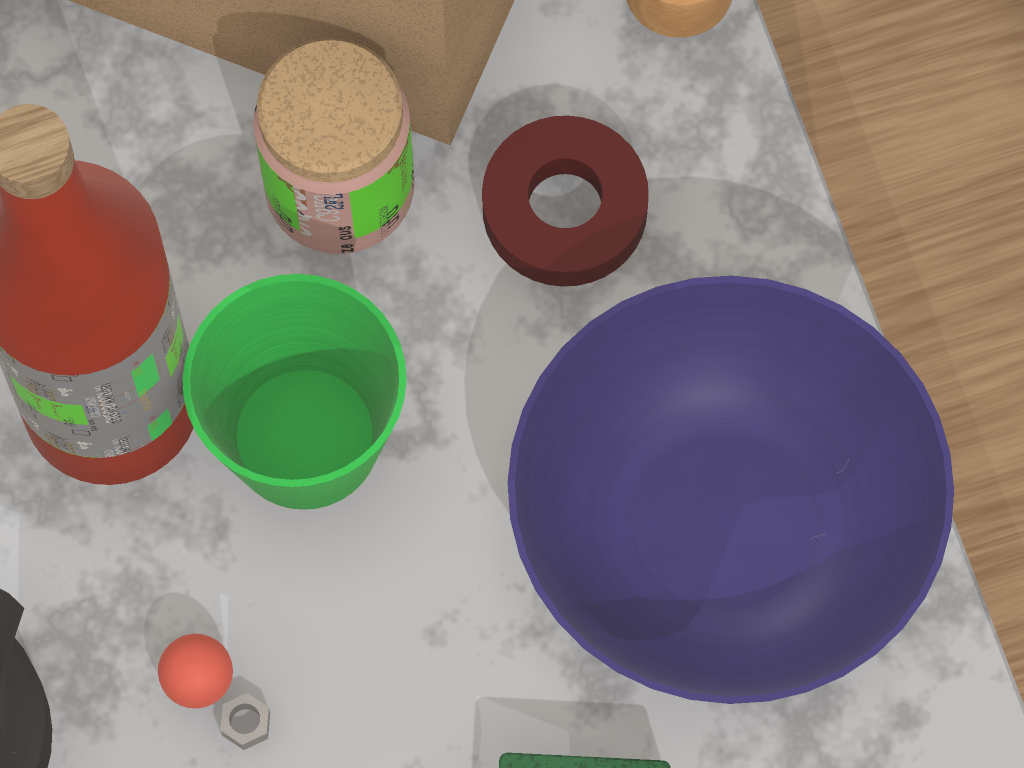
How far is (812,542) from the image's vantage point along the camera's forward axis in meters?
1.705

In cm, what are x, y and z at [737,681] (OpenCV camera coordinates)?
(9.2, 12.2, 165.7)

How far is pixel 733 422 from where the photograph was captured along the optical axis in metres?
1.720

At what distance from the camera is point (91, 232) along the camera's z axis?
150.7 centimetres

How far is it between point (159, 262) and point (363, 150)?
0.140 metres

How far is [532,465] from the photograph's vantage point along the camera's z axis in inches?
65.95

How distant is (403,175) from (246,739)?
0.245 m

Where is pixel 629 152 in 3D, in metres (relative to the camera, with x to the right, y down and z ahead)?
(0.051, -0.100, 1.743)

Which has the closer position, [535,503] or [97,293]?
[97,293]

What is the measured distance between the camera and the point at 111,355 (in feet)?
5.137

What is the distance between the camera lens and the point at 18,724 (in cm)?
165.1

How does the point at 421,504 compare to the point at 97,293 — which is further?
the point at 421,504

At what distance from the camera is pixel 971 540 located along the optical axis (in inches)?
100.59

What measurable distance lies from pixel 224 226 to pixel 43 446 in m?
0.132

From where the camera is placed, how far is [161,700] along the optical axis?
1.689 metres

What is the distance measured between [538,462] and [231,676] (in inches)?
6.10

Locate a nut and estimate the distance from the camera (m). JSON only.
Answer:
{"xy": [237, 707], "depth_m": 1.681}
